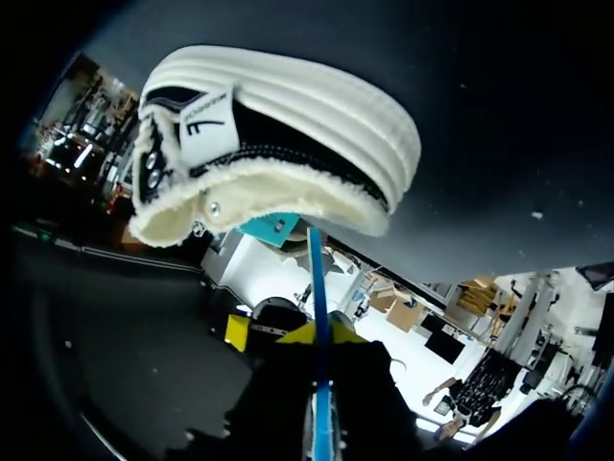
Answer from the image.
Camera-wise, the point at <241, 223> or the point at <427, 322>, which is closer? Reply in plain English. That would be the point at <241, 223>.
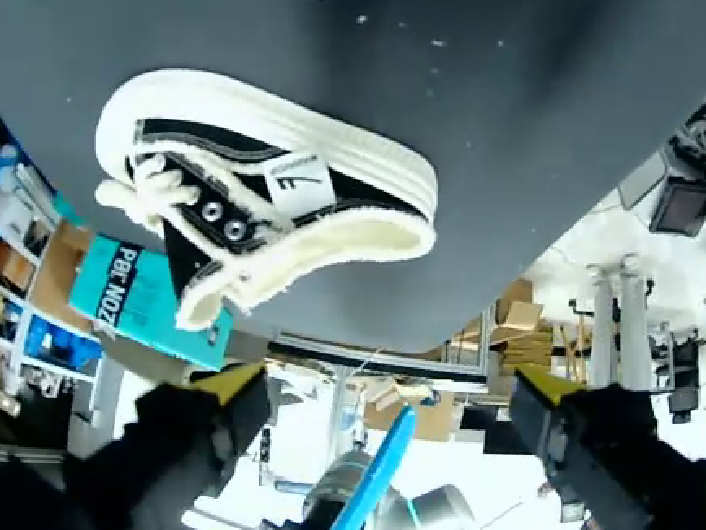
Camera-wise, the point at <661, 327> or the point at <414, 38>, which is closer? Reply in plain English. That would be the point at <414, 38>.
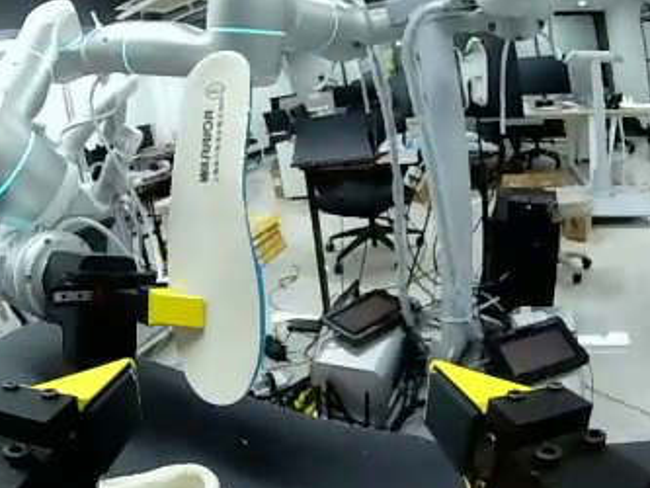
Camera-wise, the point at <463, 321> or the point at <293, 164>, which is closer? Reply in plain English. That would be the point at <463, 321>.
